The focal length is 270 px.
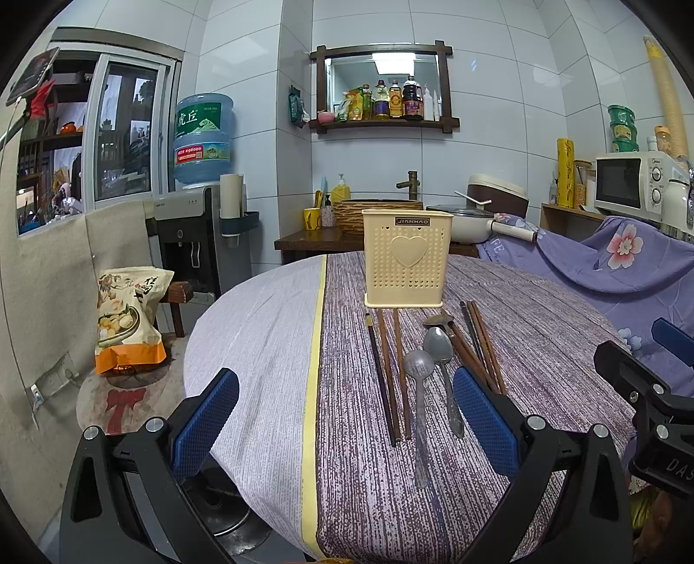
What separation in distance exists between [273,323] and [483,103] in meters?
1.460

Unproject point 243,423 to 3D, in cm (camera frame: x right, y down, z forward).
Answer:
(-9.3, 11.9, 20.7)

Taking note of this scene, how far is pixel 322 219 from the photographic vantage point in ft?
4.259

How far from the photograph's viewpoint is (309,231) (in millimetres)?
1237

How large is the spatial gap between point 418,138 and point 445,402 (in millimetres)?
1325

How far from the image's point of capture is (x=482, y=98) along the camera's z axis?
0.986 meters

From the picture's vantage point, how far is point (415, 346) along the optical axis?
324 mm

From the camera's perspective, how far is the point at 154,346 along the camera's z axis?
419mm

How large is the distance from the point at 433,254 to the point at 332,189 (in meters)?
1.112

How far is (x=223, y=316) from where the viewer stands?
0.413 metres

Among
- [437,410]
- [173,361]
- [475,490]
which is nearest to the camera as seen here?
[475,490]

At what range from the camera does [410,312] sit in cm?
41.6

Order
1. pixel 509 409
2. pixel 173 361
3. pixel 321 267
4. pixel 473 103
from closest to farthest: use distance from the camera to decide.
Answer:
pixel 509 409, pixel 173 361, pixel 321 267, pixel 473 103

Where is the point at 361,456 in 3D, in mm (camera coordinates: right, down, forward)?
(12, 129, 180)

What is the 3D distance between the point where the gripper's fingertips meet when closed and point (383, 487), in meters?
0.110

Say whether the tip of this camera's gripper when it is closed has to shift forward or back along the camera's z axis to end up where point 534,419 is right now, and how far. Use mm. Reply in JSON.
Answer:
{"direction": "back", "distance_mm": 69}

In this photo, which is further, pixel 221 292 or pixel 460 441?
pixel 221 292

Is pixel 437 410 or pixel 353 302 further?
pixel 353 302

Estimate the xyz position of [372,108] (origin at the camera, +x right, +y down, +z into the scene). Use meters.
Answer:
(0.129, -0.915, 1.099)

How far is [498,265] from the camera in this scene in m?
0.664

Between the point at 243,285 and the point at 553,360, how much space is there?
577 millimetres

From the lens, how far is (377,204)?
0.939 meters

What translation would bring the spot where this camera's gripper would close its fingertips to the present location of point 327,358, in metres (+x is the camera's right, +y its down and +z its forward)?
(-0.022, 0.044, 0.177)

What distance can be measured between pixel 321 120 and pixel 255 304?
1.134 meters

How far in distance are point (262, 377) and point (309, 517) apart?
6.62 inches

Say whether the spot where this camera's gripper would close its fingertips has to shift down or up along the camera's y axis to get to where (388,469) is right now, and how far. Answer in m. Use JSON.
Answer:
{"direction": "down", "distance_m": 0.099}

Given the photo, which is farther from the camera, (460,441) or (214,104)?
(214,104)
